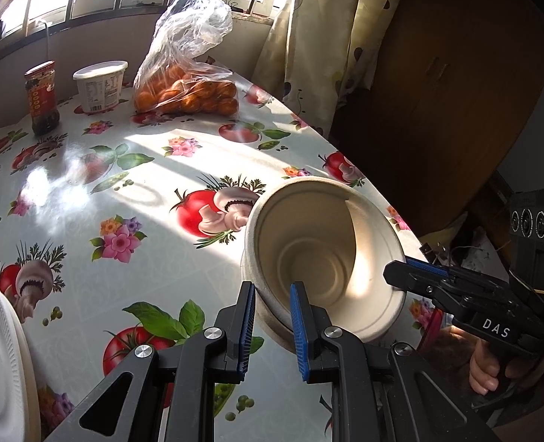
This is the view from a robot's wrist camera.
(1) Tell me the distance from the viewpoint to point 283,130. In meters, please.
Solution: 0.41 m.
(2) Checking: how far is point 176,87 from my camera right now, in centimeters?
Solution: 33 cm.
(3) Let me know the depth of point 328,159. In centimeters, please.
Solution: 38 cm.
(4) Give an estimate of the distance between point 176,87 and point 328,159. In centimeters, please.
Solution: 30 cm.
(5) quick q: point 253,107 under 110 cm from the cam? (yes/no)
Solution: Yes.
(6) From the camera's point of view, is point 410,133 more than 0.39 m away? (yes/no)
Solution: Yes.
